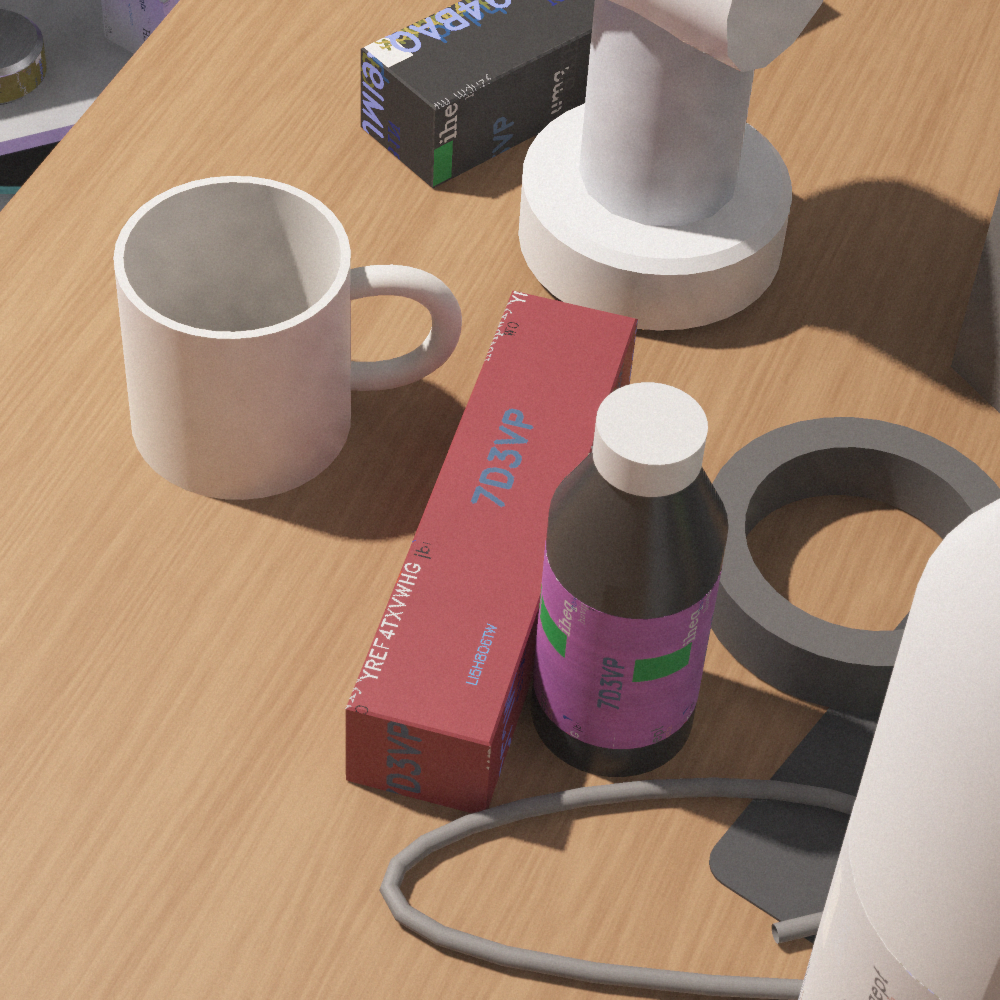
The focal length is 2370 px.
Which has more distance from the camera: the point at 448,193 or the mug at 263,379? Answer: point at 448,193
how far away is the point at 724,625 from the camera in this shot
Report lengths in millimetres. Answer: 744
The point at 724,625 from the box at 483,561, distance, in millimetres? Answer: 82
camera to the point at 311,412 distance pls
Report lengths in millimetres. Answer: 765
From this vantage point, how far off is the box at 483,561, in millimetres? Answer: 720
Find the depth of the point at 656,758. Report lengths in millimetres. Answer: 715
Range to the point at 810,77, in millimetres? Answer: 939
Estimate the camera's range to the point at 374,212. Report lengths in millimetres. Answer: 876
